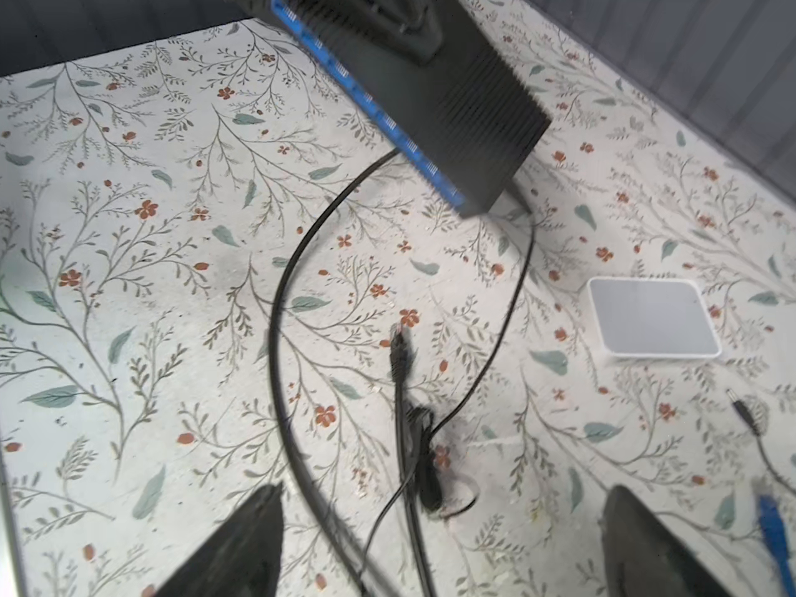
<question>Down or up in the picture: which way must the plug located at column 398, row 343 go to end up at the switch located at column 484, row 117?</question>
<answer>up</answer>
<question>Would translating the switch located at column 484, row 117 in the image's +x direction increase its horizontal distance from the gripper?</question>
<answer>yes</answer>
<question>The plug located at column 398, row 343 to the left of the fingertips?</question>
<answer>yes</answer>
